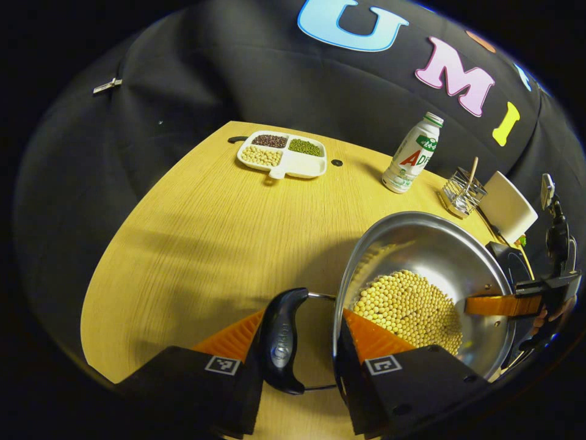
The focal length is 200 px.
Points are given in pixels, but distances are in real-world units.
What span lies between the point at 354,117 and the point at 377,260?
54.3 centimetres

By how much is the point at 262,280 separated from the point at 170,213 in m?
0.15

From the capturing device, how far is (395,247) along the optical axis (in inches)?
8.00

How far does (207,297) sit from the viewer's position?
154 mm

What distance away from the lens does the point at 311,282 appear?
188 millimetres

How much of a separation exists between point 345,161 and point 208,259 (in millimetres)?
359

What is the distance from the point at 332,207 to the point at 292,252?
0.11 m

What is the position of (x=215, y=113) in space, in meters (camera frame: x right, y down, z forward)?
(-0.241, -0.367, 0.481)

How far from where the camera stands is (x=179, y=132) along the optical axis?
0.51m

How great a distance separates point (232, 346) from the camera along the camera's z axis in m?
0.08

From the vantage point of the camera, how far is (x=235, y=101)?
45.9 centimetres

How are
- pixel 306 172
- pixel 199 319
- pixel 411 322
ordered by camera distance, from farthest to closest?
pixel 306 172 → pixel 411 322 → pixel 199 319

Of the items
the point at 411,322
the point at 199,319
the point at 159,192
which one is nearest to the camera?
the point at 199,319

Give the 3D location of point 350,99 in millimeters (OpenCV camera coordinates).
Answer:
(170, -423, 475)

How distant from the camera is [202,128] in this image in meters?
0.51

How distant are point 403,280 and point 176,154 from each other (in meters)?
0.74

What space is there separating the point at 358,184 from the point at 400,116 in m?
0.42

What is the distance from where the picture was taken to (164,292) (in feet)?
0.47

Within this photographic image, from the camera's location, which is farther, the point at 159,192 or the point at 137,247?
the point at 159,192

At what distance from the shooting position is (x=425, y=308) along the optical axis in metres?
0.18

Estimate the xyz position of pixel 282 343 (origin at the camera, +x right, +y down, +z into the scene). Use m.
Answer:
(-0.006, 0.076, 0.086)

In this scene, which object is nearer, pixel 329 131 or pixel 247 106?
pixel 247 106

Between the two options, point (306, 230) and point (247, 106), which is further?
point (247, 106)
